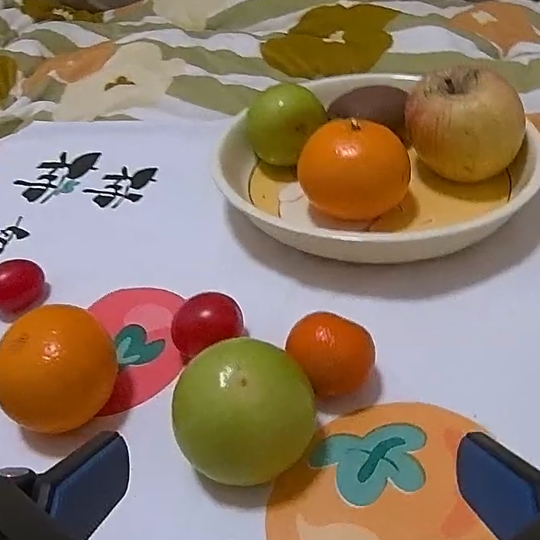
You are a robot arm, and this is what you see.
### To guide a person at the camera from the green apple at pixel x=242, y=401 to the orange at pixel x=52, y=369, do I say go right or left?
left

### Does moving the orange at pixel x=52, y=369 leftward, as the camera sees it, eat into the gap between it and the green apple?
no

